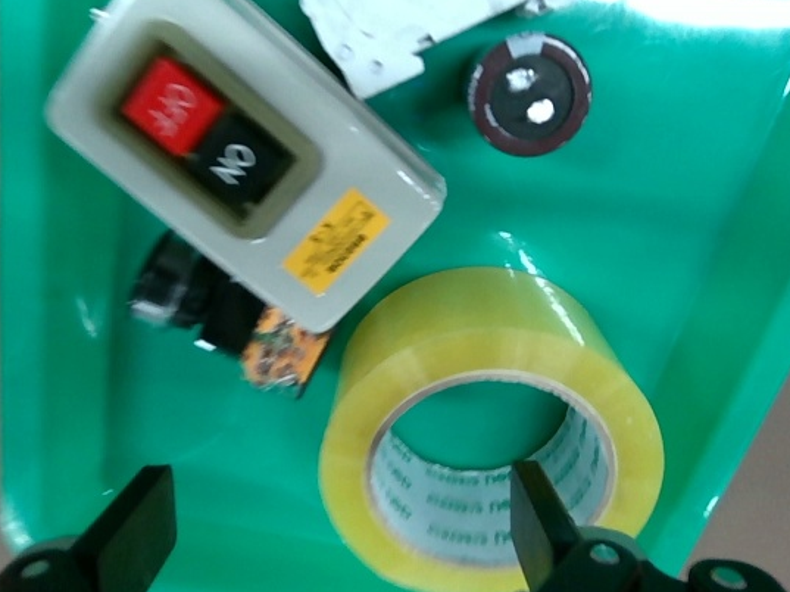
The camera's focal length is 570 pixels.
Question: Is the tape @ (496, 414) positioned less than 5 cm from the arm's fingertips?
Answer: Nope.

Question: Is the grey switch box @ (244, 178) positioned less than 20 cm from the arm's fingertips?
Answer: Yep.

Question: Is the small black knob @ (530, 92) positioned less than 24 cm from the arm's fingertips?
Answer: Yep.

